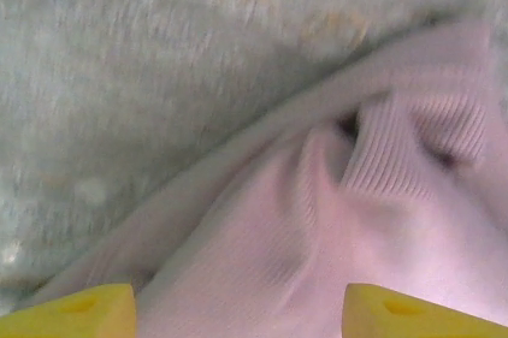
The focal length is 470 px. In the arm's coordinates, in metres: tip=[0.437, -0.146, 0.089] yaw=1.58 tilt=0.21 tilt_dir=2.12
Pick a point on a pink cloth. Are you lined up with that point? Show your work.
Pink cloth: pixel (241, 258)
Spot straight below the gripper: (203, 177)
Error right in the image ≈ 0.009 m
Error up in the image ≈ -0.019 m
Image right, in the arm's axes = (cos(yaw), sin(yaw)) = (cos(1.58), sin(1.58)) = (-0.009, 1.000)
Image up, in the arm's axes = (-sin(yaw), cos(yaw)) = (-1.000, -0.009)
Move = error right × image right + error up × image up = 0.009 × (-0.009, 1.000) + (-0.019) × (-1.000, -0.009) = (0.019, 0.009) m
New position = tip + move = (0.437, -0.146) + (0.019, 0.009) = (0.456, -0.137) m
Length of the move = √(0.019² + 0.009²) = 0.021 m
Lined up (within 0.02 m)? 0.021 ≥ 0.02, so no
